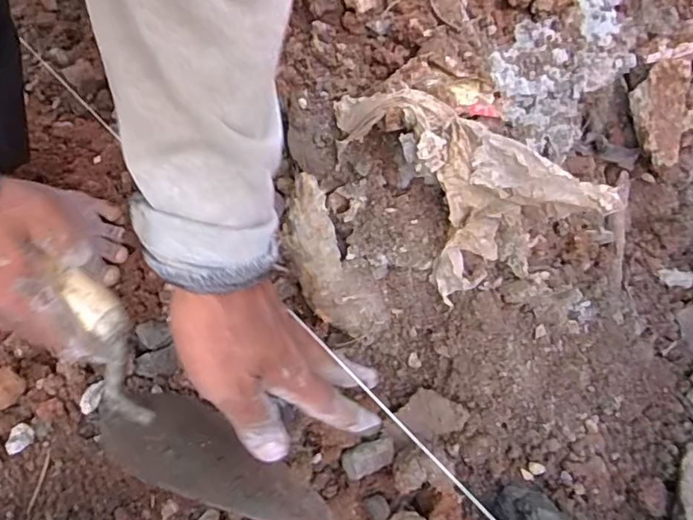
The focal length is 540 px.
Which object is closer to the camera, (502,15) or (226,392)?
(226,392)

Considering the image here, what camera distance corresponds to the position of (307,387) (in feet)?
1.012

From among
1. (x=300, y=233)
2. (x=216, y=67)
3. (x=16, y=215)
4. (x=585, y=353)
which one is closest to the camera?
(x=216, y=67)

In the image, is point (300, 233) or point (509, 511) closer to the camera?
point (300, 233)

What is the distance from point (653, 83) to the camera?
20.79 inches

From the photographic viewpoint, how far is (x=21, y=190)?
11.73 inches

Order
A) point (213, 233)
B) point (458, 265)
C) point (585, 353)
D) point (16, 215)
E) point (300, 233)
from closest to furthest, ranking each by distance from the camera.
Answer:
point (213, 233) → point (16, 215) → point (300, 233) → point (458, 265) → point (585, 353)

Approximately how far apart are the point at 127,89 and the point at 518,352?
377 mm

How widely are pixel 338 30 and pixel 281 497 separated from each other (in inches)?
14.22

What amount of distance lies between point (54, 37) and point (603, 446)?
76.2 centimetres

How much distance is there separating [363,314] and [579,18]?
317mm

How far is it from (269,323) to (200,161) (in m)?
0.097

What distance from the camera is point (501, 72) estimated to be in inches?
18.38

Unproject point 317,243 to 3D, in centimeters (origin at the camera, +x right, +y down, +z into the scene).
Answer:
(-2.1, -1.2, 37.6)

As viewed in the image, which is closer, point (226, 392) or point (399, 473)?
point (226, 392)

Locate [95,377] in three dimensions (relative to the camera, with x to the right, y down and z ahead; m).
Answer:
(-0.216, 0.101, 0.459)

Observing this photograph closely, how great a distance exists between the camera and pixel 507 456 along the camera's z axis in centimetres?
44.9

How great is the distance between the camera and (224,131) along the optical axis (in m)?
0.235

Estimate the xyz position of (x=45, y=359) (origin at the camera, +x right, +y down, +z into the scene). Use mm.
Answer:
(-259, 86, 457)

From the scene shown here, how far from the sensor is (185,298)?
268mm

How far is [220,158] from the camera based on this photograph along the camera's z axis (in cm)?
24.1

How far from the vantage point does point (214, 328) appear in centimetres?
26.8

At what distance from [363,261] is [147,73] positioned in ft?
0.810
